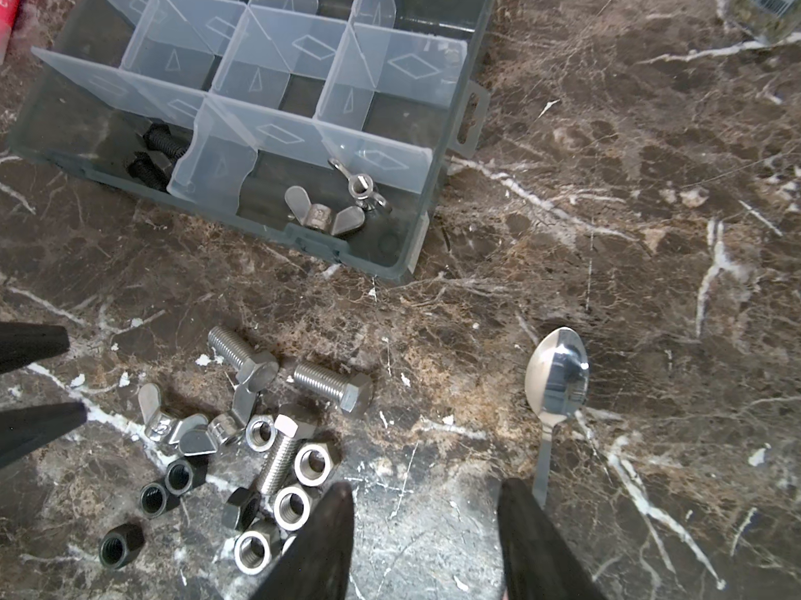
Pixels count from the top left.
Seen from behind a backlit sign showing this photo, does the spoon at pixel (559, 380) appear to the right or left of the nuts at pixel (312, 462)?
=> left
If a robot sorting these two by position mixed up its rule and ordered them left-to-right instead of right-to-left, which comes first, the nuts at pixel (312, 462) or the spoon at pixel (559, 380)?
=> the nuts
